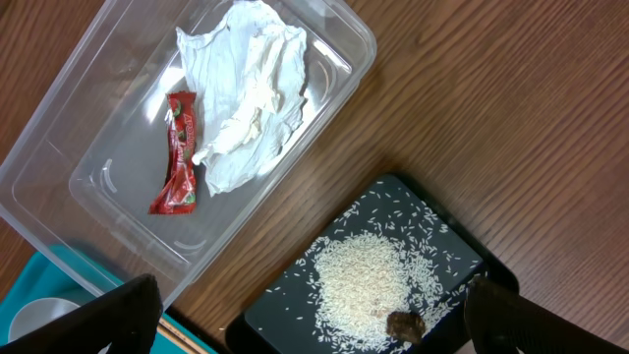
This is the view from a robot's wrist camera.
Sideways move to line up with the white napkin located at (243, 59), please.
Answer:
Left by 0.072 m.
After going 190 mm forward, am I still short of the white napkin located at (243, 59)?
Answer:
Yes.
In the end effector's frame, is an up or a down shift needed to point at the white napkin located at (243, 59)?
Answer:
Up.
